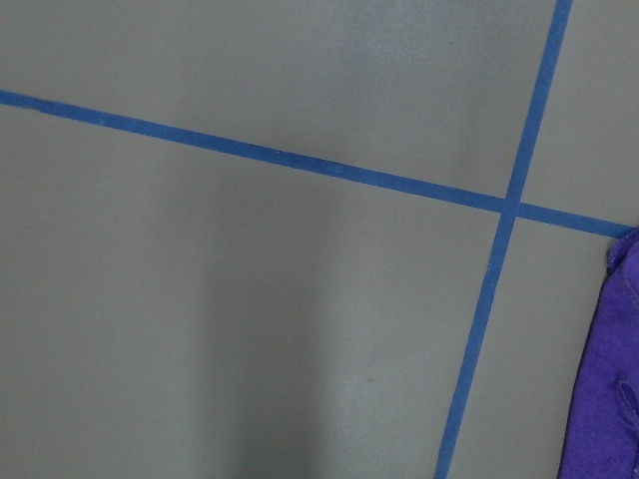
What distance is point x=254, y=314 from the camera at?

about 32.6 cm

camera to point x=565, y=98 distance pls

about 30.1 cm

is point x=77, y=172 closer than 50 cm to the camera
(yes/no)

yes

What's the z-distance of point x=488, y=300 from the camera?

about 31.4 cm

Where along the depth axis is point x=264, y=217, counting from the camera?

about 32.1 cm

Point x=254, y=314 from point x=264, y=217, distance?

about 6.9 cm

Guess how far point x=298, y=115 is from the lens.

about 31.4 cm

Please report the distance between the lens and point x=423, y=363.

about 31.9 cm

